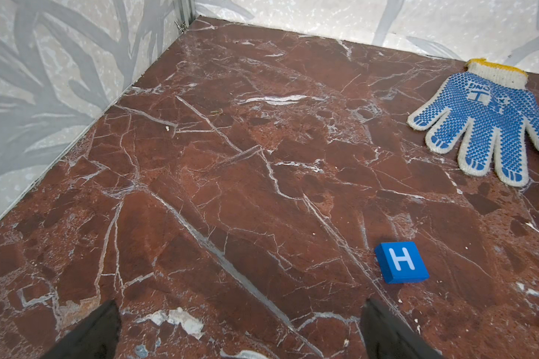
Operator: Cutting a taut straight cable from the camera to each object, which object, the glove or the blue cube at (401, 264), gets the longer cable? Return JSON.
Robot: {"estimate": "the glove"}
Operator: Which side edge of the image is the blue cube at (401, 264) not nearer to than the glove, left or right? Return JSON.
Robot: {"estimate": "right"}
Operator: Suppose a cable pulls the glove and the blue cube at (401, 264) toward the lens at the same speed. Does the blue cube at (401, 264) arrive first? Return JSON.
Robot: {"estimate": "yes"}
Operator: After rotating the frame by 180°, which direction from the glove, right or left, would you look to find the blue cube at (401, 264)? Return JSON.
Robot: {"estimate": "right"}
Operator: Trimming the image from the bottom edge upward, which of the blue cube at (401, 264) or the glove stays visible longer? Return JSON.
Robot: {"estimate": "the glove"}
